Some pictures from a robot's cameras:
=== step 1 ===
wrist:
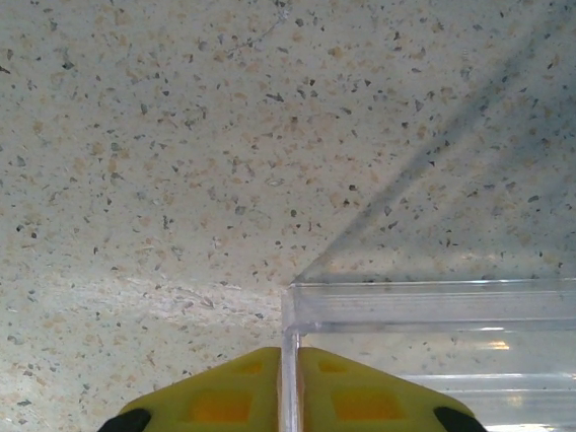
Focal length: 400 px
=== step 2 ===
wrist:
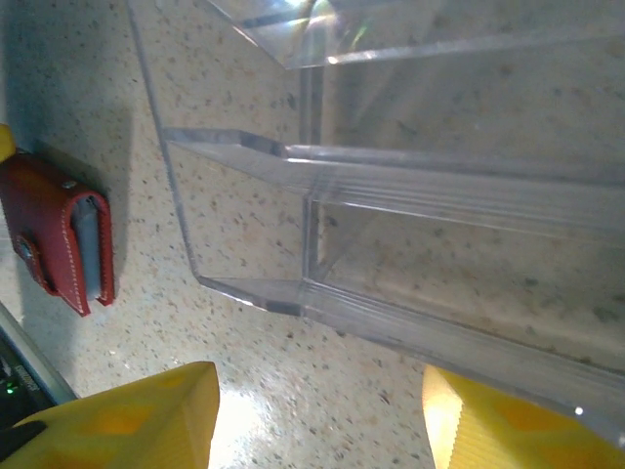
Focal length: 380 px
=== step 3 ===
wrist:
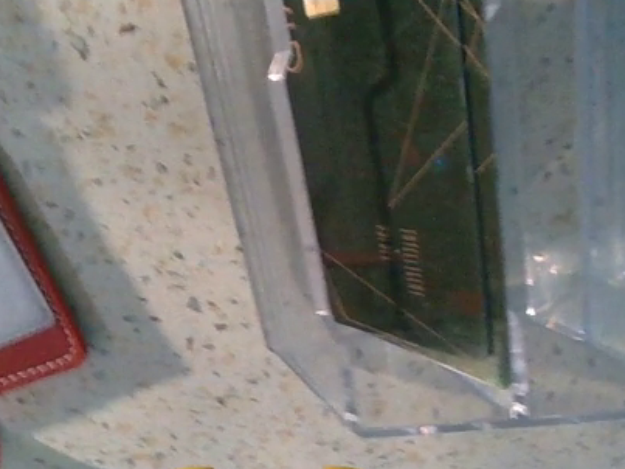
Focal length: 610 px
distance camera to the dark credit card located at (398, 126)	11.4 cm
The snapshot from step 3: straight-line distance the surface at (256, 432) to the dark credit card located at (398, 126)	10.8 cm
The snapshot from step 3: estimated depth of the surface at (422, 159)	11.3 cm
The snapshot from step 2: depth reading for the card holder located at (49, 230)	20.5 cm
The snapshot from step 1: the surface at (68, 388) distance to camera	15.3 cm
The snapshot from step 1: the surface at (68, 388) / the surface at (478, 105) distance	18.1 cm
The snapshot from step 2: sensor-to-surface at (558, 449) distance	5.7 cm
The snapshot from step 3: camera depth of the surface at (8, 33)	13.8 cm
